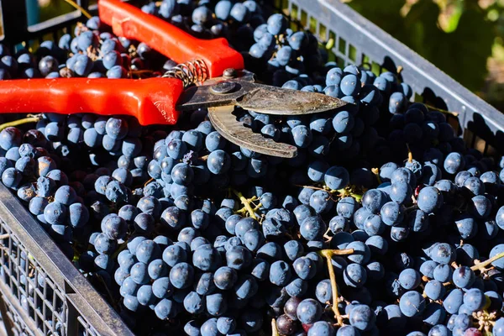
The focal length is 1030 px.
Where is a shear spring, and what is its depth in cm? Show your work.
Pixel: (189, 72)
Edge pixels: (163, 75), (207, 70)
Apparent size = √((207 - 163)² + (75 - 70)²) = 44 px
Real size ≈ 2.6 cm
Depth = focal length × real size / apparent size = 1030 × 2.6 / 44 = 60.9 cm
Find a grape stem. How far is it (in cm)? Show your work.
Pixel: (333, 277)
Edge pixels: (333, 249), (338, 325)
Apparent size = √((338 - 333)² + (325 - 249)²) = 76 px
Real size ≈ 3.8 cm
Depth = focal length × real size / apparent size = 1030 × 3.8 / 76 = 51.5 cm
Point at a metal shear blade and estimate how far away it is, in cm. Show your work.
Pixel: (258, 103)
Edge pixels: (179, 103), (343, 105)
Apparent size = √((343 - 179)² + (105 - 103)²) = 164 px
Real size ≈ 8.9 cm
Depth = focal length × real size / apparent size = 1030 × 8.9 / 164 = 55.9 cm
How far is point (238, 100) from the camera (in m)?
0.558
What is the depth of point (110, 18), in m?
0.659
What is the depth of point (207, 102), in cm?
55.9
